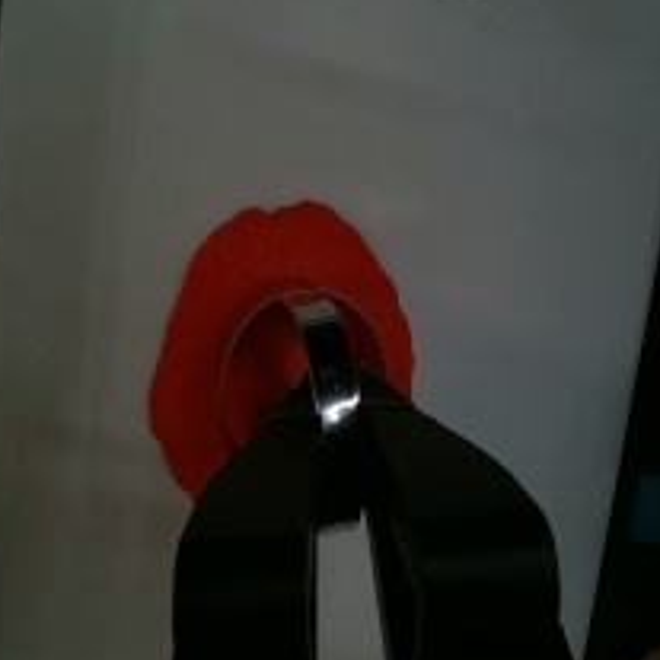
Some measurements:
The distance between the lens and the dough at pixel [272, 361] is 19.7 centimeters.
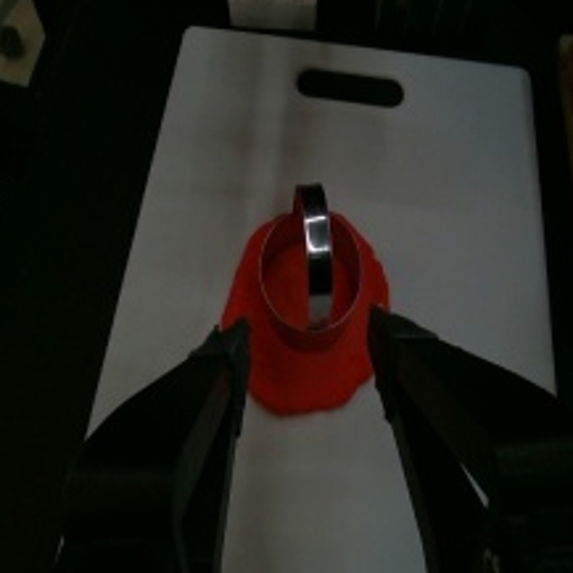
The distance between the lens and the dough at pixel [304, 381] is 24.3 centimeters.
